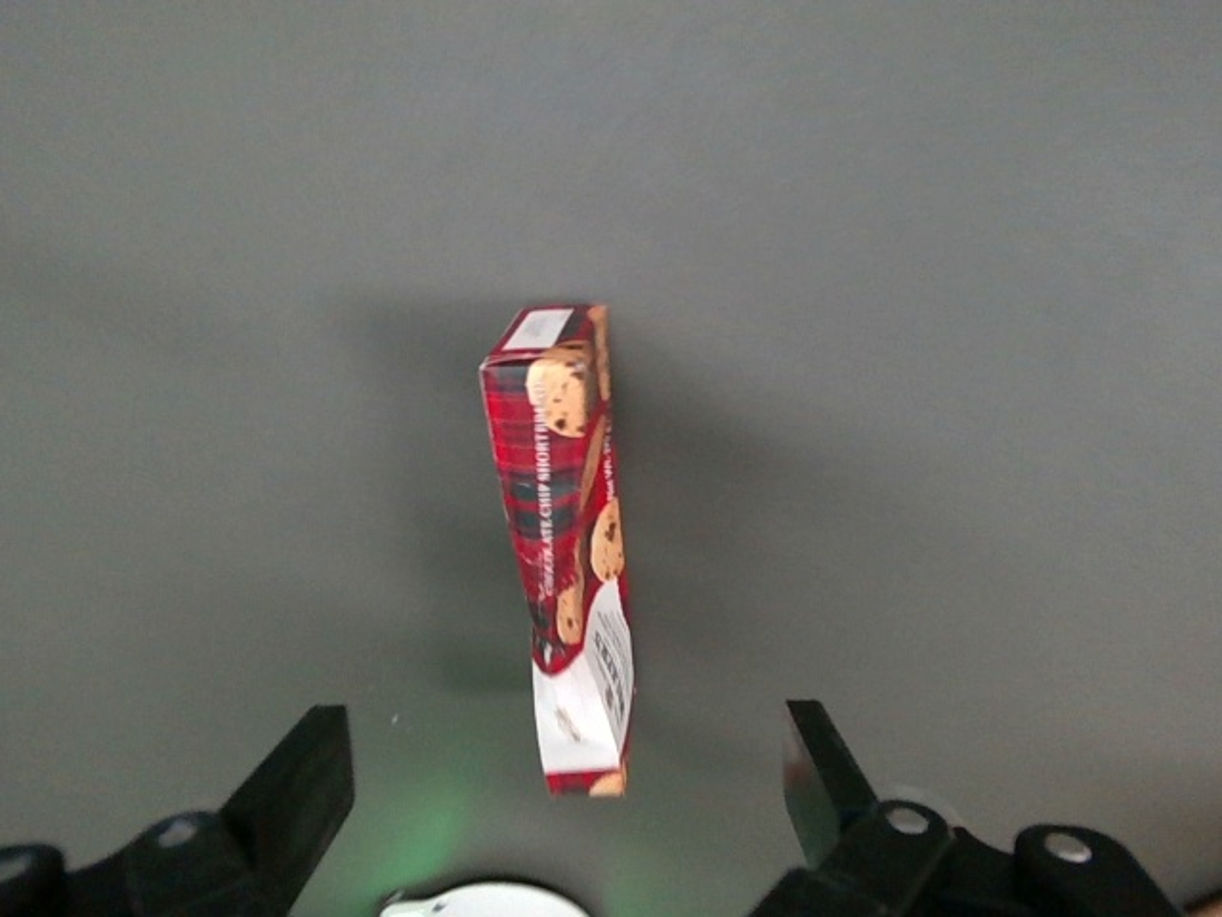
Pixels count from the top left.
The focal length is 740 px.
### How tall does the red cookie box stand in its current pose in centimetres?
9.0 cm

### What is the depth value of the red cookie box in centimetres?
28.1 cm

